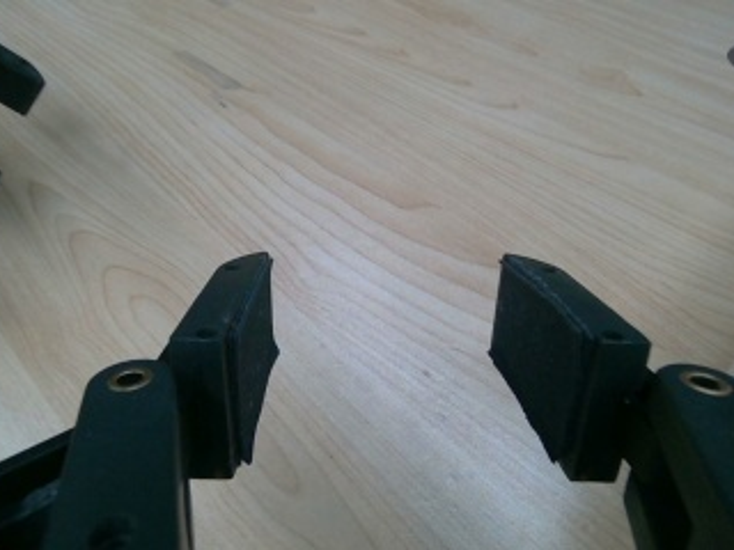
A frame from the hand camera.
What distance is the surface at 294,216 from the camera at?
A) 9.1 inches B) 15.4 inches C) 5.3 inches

A) 9.1 inches

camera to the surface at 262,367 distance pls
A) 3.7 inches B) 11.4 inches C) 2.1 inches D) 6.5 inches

A) 3.7 inches

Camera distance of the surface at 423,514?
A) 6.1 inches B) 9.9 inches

A) 6.1 inches

